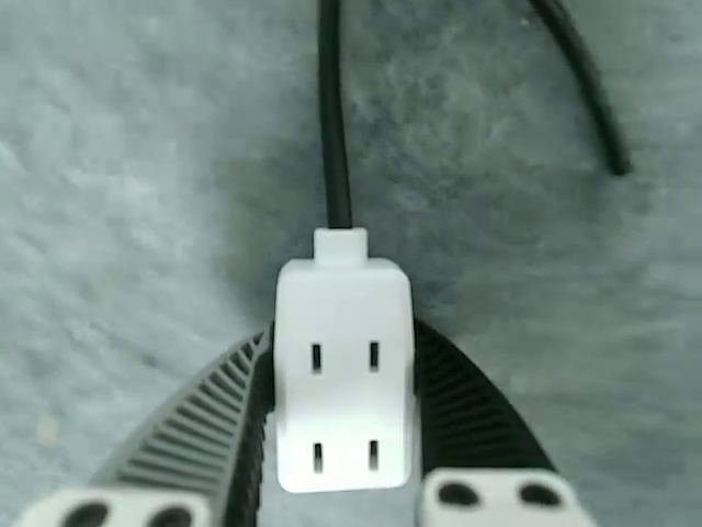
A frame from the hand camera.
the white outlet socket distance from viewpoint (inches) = 3.8
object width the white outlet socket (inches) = 1.1
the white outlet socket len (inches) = 2.1
